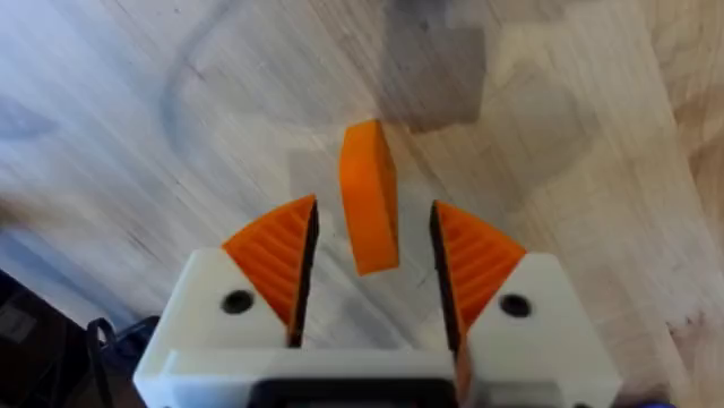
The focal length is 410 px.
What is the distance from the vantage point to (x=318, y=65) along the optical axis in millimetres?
227

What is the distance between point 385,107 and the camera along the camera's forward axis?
23.7 cm

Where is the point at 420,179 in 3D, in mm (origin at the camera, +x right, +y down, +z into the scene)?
(34, -11, 261)

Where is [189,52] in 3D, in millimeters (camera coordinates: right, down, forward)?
(-97, -79, 226)

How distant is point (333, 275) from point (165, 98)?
16.1 centimetres

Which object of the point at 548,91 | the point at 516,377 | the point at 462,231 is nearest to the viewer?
the point at 516,377

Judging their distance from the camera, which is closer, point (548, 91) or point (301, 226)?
point (301, 226)

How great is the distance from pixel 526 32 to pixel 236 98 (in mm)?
161

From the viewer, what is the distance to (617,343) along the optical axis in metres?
0.33

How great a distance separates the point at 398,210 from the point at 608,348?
0.21 metres

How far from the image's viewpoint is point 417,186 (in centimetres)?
26.3

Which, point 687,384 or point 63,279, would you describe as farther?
point 687,384

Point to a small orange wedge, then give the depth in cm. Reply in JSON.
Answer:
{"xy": [370, 194], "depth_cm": 18.5}

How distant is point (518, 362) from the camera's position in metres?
0.12

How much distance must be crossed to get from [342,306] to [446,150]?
0.488 ft

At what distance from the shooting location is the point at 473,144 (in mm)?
247

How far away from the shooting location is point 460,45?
21.9 cm

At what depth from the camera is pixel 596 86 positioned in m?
0.23
